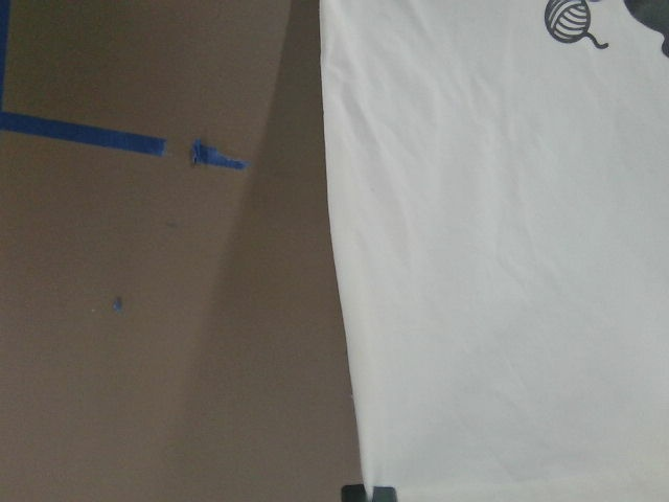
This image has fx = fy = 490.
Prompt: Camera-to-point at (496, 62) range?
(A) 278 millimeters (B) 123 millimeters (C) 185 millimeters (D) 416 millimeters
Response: A

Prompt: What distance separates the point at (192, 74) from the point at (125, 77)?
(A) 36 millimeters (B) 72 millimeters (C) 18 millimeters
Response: A

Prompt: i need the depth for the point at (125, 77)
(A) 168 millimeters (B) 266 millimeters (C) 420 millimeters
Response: B

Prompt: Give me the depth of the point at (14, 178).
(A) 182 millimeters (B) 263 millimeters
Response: B

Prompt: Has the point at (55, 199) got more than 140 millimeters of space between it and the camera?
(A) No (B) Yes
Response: B

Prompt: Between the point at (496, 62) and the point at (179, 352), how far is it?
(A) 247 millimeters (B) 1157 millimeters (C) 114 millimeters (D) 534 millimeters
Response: A

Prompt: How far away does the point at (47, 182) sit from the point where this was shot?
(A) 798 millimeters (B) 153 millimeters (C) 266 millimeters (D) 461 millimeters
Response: C

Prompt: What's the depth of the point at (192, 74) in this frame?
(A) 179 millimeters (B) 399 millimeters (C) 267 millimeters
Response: C

